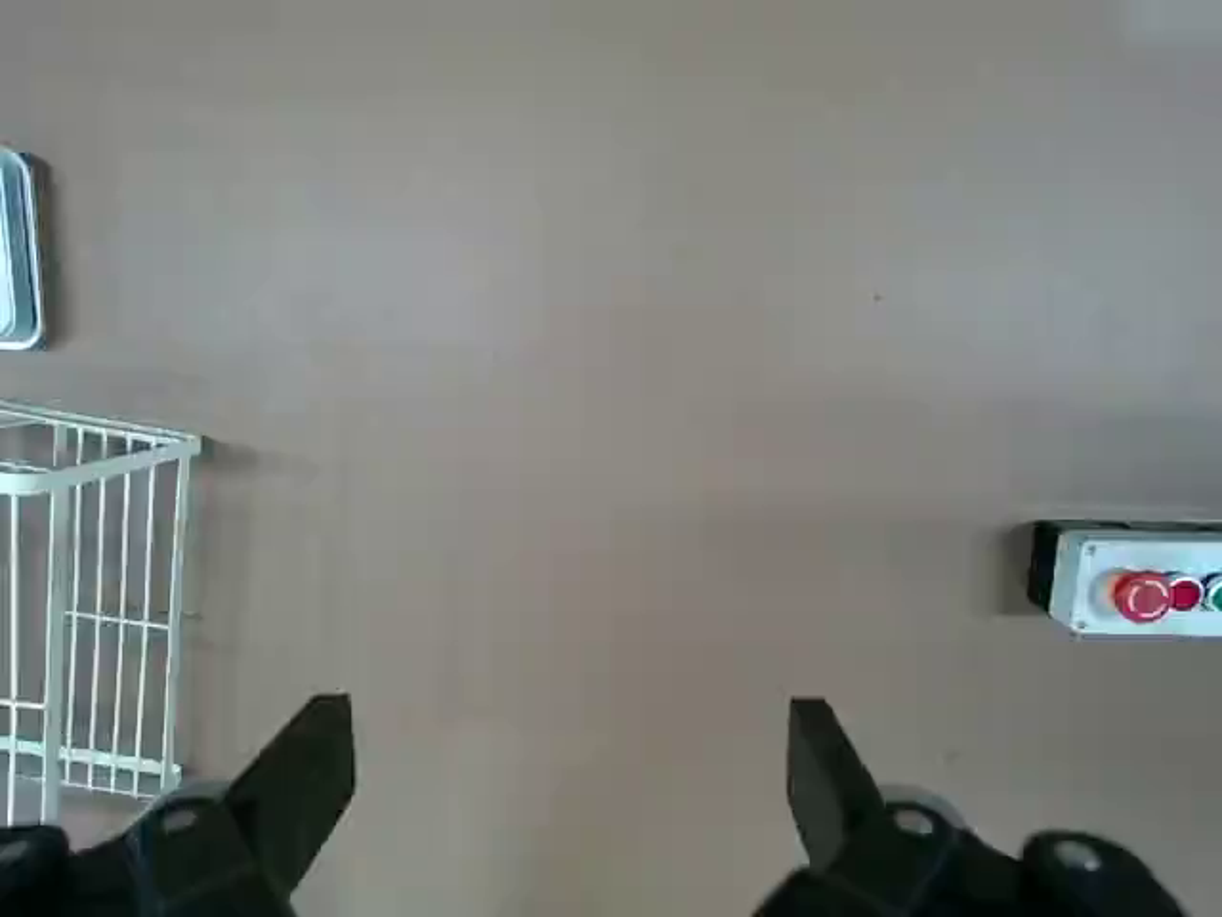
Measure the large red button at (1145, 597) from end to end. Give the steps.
Real size ≈ 3.9 cm
Edges: (1114, 597), (1171, 597)
Size in pixels = 1171 − 1114 = 57 px
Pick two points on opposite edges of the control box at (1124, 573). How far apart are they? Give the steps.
Real size ≈ 8.2 cm
Edges: (1124, 635), (1125, 525)
Size in pixels = √((1125 − 1124)² + (635 − 525)²) = 110 px
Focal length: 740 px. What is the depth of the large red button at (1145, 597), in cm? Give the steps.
Depth = focal length × real size / size in pixels = 740 × 3.9 / 57 = 50.6 cm
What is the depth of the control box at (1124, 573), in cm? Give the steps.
Depth = focal length × real size / size in pixels = 740 × 8.2 / 110 = 55.2 cm
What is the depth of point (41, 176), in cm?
56.9
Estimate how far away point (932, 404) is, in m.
0.586
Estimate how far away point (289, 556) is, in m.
0.617
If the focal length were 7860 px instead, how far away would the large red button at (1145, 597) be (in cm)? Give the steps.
Depth = focal length × real size / size in pixels = 7860 × 3.9 / 57 = 537.8 cm
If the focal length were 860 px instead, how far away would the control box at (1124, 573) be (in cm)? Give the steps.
Depth = focal length × real size / size in pixels = 860 × 8.2 / 110 = 64.1 cm
